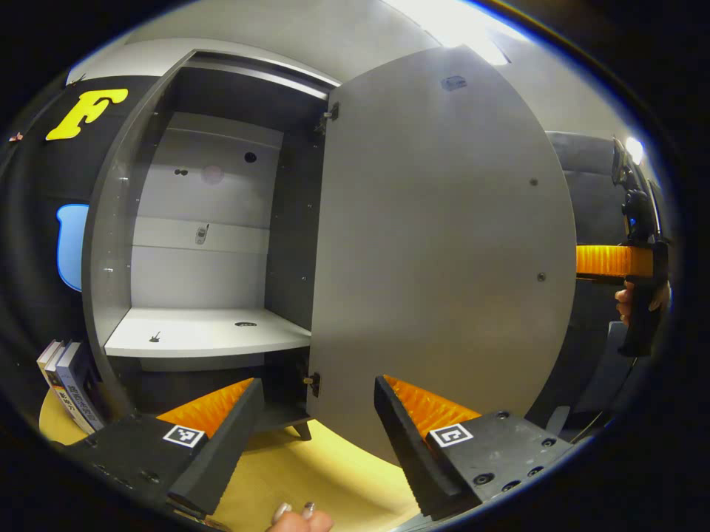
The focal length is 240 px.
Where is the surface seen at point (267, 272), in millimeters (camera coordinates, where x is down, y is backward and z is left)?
(20, -619, 240)

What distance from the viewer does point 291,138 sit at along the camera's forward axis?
564 millimetres

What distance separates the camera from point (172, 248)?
451 mm

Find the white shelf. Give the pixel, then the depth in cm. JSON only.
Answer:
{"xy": [201, 332], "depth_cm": 34.3}

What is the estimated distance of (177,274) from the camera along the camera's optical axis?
464 millimetres

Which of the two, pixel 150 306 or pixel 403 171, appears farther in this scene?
pixel 150 306

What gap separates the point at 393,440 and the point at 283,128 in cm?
81.3

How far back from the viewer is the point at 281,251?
0.555m

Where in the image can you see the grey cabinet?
(105, 244)

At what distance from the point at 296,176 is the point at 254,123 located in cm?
29.8

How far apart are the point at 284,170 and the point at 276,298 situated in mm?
394

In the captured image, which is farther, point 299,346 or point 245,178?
point 245,178

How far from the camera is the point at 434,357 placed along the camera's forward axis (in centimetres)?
23.3

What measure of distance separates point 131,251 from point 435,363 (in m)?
0.633

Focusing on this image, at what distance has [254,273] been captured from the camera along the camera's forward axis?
23.94 inches

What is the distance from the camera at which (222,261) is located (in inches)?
21.42

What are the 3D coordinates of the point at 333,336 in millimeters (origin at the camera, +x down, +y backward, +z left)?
(128, -362, 31)

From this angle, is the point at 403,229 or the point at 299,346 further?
the point at 299,346

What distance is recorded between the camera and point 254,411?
0.109m

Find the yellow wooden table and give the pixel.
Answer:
(305, 473)
